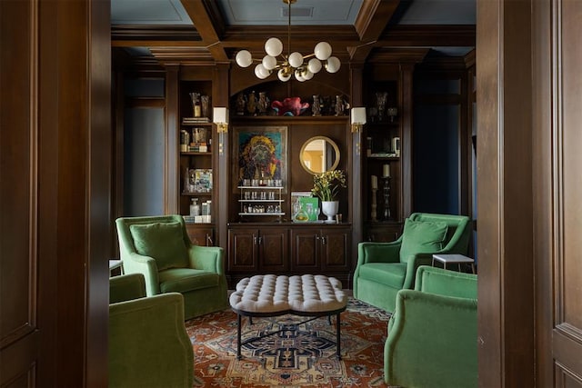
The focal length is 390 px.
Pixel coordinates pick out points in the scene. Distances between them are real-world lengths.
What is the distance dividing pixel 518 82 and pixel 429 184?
13.7ft

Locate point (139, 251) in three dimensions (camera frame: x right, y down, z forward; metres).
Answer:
(-1.47, 0.56, 3.75)

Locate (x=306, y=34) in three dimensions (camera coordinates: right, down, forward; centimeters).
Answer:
(17, -185, 448)

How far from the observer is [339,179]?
17.4 feet

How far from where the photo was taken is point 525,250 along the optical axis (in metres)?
1.32

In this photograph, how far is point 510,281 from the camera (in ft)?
4.36

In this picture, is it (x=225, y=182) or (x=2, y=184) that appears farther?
(x=225, y=182)

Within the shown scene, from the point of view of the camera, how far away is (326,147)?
5422 mm

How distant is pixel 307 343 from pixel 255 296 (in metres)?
0.61

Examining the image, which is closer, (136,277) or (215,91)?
(136,277)

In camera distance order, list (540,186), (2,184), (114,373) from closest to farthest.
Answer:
(2,184)
(540,186)
(114,373)

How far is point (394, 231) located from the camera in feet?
16.7

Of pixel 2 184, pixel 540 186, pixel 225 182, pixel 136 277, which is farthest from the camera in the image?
pixel 225 182

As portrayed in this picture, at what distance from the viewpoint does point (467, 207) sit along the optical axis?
525 centimetres

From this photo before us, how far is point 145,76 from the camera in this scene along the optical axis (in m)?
5.39

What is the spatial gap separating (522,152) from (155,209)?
16.1ft

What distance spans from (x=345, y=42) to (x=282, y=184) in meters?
2.03

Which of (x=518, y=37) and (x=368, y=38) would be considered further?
(x=368, y=38)

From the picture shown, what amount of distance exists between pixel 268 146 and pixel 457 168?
8.59 ft

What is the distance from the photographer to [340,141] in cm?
547

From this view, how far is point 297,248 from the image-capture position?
5.02 m

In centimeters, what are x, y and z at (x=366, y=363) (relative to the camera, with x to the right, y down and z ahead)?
(56, 124, 283)

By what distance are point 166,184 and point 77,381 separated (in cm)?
404
